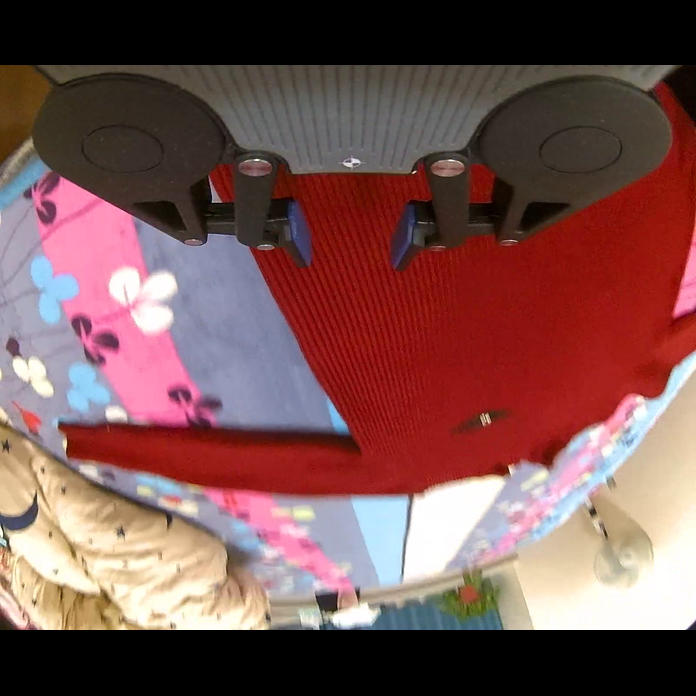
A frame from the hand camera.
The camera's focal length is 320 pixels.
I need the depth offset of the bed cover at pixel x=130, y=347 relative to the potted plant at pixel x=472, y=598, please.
around -127.1cm
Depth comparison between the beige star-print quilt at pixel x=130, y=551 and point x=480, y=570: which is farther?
point x=480, y=570
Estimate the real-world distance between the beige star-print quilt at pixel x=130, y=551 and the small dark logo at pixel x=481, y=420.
around 62.2cm
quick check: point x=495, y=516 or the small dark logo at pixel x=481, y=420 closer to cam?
the small dark logo at pixel x=481, y=420
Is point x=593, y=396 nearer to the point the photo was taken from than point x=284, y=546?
yes
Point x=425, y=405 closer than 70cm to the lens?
yes
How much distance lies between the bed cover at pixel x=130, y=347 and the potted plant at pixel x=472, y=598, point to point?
around 235.6cm
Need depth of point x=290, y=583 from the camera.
around 102.9cm
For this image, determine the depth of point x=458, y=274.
around 24.3cm
